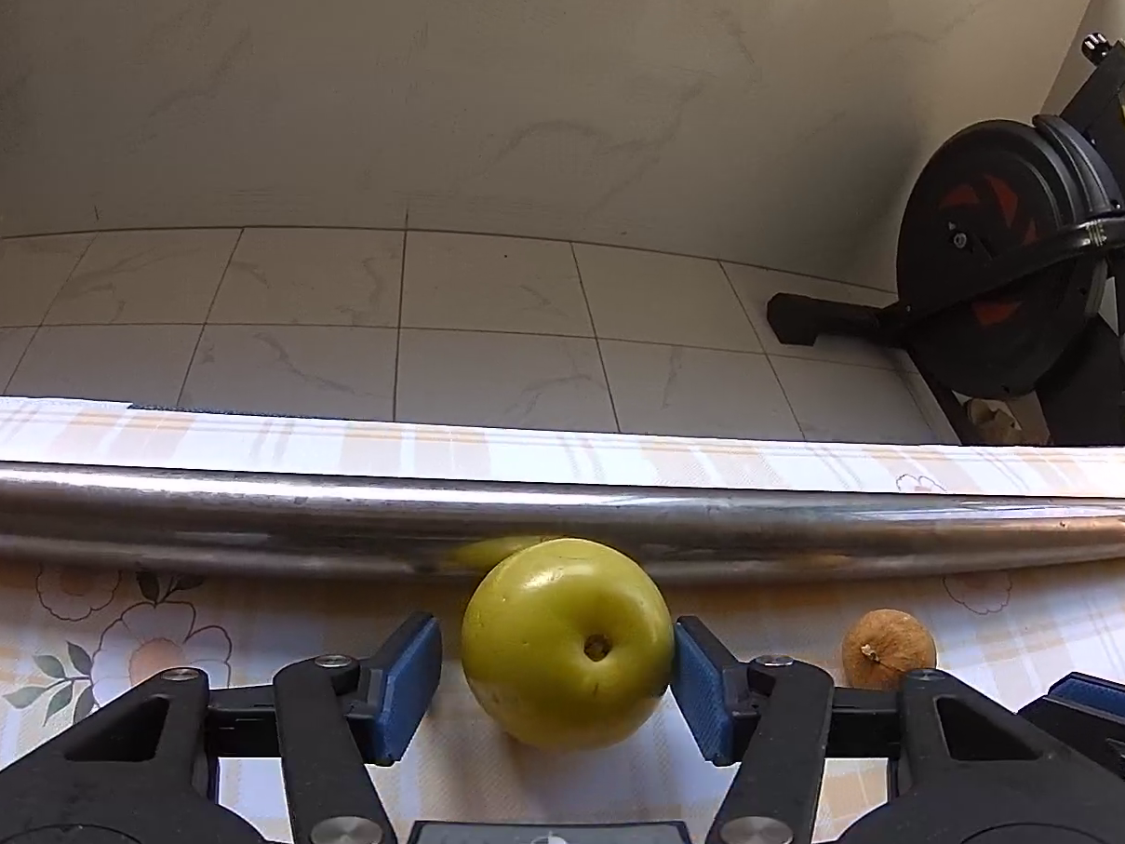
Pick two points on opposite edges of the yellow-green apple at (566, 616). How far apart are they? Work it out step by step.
Real size ≈ 4.3 cm
Edges: (566, 538), (566, 749)
Size in pixels = 749 - 538 = 211 px
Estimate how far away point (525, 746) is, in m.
0.159
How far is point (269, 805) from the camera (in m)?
0.135
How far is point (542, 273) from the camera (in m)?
1.147
